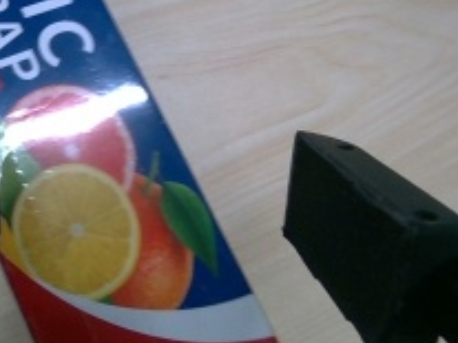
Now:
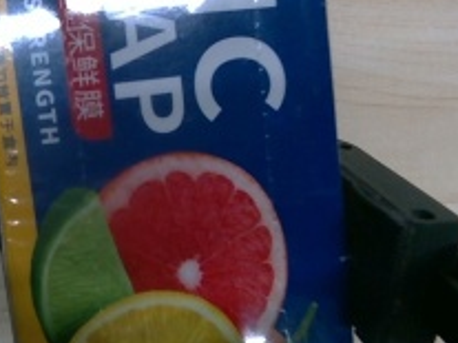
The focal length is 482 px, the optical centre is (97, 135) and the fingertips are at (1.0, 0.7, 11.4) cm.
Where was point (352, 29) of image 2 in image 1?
[174, 29]
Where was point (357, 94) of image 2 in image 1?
[195, 66]
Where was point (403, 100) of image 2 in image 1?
[228, 62]
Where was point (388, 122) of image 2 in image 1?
[224, 79]
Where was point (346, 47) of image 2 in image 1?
[174, 41]
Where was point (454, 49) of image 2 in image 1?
[247, 21]
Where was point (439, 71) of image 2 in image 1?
[243, 37]
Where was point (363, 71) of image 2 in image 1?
[193, 52]
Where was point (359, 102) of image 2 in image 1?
[199, 72]
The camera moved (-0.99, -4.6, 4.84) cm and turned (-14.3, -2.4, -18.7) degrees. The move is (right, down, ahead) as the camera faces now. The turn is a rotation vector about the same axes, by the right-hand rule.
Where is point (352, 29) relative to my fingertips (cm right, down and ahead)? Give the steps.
Same point in image 1: (174, 29)
Lens distortion: small
Corrected for the turn = (174, 29) rotated by (14.3, 2.4, 18.7) degrees = (256, -69)
Disparity in y = -69 - 29 = -98 px
Pixels from centre = -69 - 135 = -204 px
Depth = (focal length * move down - pixels from centre * move ahead) / disparity = (482 * (-4.6) - (-204) * 4.84) / (-98) = (-2217.2 - (-987.36)) / (-98) = -1229.84 / (-98) = 12.5 cm
Right of the camera = (x - centre x) * depth / focal length = (352 - 97) * 12.5 / 482 = 6.6 cm
Down from the camera = (y - centre y) * depth / focal length = (29 - 135) * 12.5 / 482 = -2.7 cm
Offset = (right, down, depth) - fingertips = (6.6, -2.7, 12.5) - (1.0, 0.7, 11.4) = (5.6, -3.4, 1.1) cm
Between the fingers? no
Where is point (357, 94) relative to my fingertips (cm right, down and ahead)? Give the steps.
Same point in image 1: (195, 66)
Lens distortion: small
Corrected for the turn = (195, 66) rotated by (14.3, 2.4, 18.7) degrees = (261, -21)
Disparity in y = -21 - 94 = -115 px
Pixels from centre = -21 - 135 = -156 px
Depth = (focal length * move down - pixels from centre * move ahead) / disparity = (482 * (-4.6) - (-156) * 4.84) / (-115) = (-2217.2 - (-755.04)) / (-115) = -1462.16 / (-115) = 12.7 cm
Right of the camera = (x - centre x) * depth / focal length = (357 - 97) * 12.7 / 482 = 6.9 cm
Down from the camera = (y - centre y) * depth / focal length = (94 - 135) * 12.7 / 482 = -1.1 cm
Offset = (right, down, depth) - fingertips = (6.9, -1.1, 12.7) - (1.0, 0.7, 11.4) = (5.9, -1.8, 1.3) cm
Between the fingers? no
